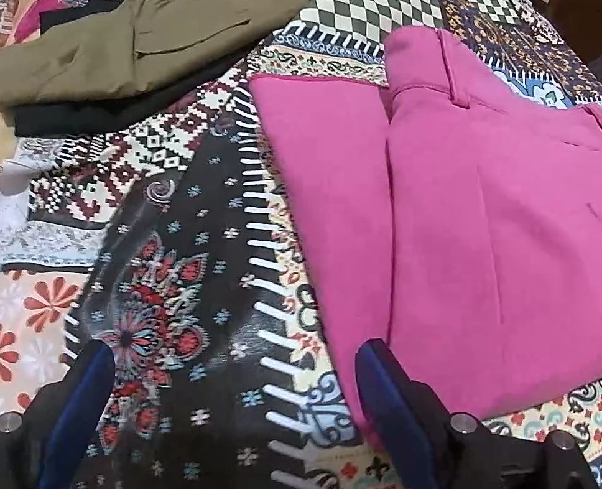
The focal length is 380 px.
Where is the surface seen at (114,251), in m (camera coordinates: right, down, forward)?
(-0.107, 0.004, 0.201)

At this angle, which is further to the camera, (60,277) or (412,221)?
(60,277)

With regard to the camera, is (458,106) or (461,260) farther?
(458,106)

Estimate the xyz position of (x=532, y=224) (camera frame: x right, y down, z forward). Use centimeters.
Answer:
(8.4, -0.7, 12.0)

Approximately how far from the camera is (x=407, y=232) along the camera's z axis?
0.128 m

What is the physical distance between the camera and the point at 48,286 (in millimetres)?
204

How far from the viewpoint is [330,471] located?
9.7cm

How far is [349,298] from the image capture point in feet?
0.412

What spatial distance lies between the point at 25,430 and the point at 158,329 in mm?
96

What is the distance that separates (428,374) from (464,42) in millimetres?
360

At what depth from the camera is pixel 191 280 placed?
159mm

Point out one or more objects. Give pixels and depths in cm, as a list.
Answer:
- black garment (120,107): 30.6 cm

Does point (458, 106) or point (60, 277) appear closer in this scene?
point (458, 106)

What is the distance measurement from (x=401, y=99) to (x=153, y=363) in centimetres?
15.3

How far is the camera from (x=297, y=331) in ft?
0.425

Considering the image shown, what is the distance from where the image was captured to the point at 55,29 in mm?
324

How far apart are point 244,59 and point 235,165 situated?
154mm

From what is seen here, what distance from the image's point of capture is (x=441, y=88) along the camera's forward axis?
0.149 m
